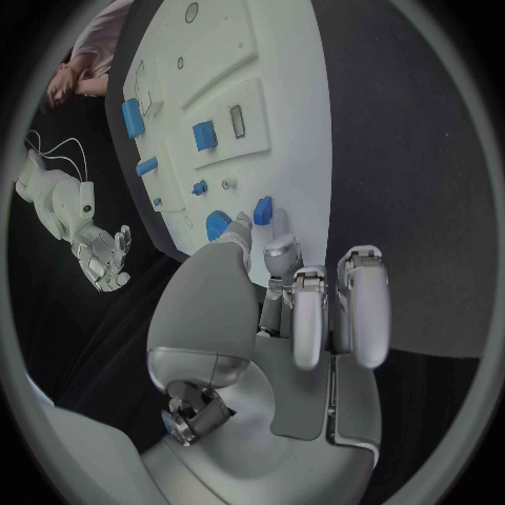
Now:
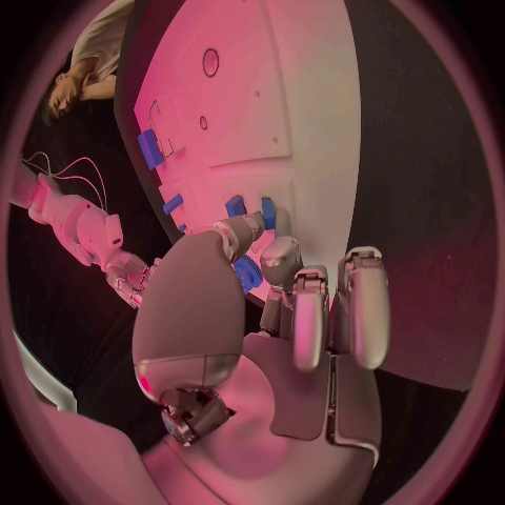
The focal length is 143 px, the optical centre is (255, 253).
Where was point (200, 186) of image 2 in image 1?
[174, 139]
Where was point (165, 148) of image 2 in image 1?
[145, 105]
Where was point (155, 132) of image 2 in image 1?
[138, 98]
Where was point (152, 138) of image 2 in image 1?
[134, 105]
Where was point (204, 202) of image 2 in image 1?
[177, 158]
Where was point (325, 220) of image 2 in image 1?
[301, 112]
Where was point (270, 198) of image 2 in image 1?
[239, 106]
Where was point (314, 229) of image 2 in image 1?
[290, 130]
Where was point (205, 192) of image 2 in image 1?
[179, 143]
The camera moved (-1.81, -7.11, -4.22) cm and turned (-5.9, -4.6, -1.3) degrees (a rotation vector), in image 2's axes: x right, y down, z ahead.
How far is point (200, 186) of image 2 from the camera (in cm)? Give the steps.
In image 1: (174, 139)
Lens distortion: too large to triangulate
Depth by eye ≈ 20.1 cm
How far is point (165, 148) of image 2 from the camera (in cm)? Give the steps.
In image 1: (145, 105)
Lens distortion: too large to triangulate
Depth by eye ≈ 16.5 cm
